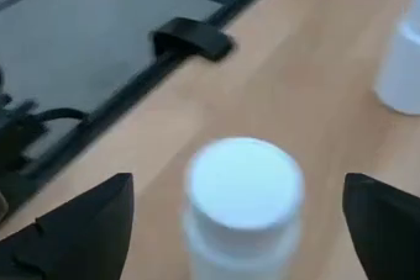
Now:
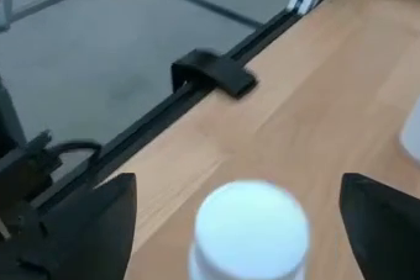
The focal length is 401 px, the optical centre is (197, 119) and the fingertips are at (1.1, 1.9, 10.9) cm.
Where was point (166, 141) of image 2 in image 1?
[150, 106]
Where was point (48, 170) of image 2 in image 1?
[37, 138]
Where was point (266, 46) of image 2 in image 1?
[243, 10]
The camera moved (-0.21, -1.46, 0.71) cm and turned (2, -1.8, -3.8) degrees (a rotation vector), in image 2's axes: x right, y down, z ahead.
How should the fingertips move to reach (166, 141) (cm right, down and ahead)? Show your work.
Match in image 1: (150, 106)
Lens distortion: small
With the camera's turn undone = (150, 106) rotated by (-2, 1.8, 3.8) degrees = (163, 117)
Parallax in y = 117 − 141 = -24 px
Pixels from centre = 117 − 119 = -2 px
Depth = (focal length × move down − pixels from centre × move ahead) / parallax = (401 × (-1.46) − (-2) × 0.71) / (-24) = (-585.46 − (-1.42)) / (-24) = -584.04 / (-24) = 24.3 cm
Right of the camera = (x − centre x) × depth / focal length = (166 − 197) × 24.3 / 401 = -1.9 cm
Down from the camera = (y − centre y) × depth / focal length = (141 − 119) × 24.3 / 401 = 1.3 cm
From the fingertips = (right, down, depth) − fingertips = (-1.9, 1.3, 24.3) − (1.1, 1.9, 10.9) = (-3.0, -0.6, 13.4) cm
Would closing now pinch that exact spot? no
